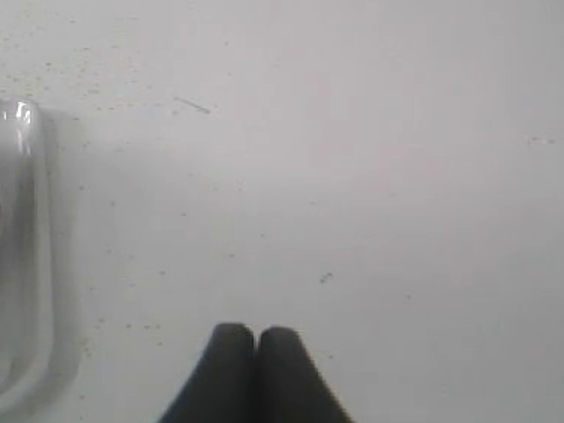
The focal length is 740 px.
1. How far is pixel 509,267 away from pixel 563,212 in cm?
5.4 centimeters.
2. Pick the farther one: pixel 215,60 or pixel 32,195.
Pixel 215,60.
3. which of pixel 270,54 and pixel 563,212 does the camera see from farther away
Pixel 270,54.
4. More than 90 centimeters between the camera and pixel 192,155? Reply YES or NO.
NO.
